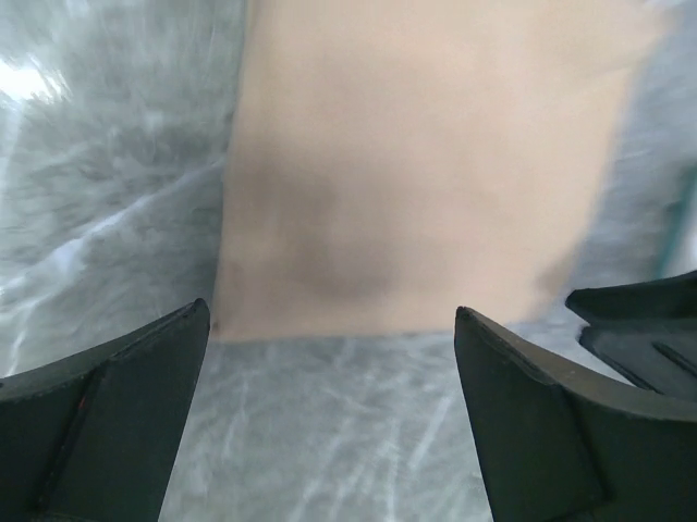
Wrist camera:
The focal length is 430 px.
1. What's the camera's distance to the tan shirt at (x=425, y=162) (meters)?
0.250 meters.
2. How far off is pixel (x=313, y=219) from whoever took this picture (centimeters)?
22.2 centimeters.
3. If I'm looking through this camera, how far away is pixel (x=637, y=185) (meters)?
0.376 meters.
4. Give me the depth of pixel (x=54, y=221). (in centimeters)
16.5 centimeters.
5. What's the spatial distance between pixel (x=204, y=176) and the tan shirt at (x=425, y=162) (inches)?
5.0 inches.
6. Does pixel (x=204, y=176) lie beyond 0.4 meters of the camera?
No.
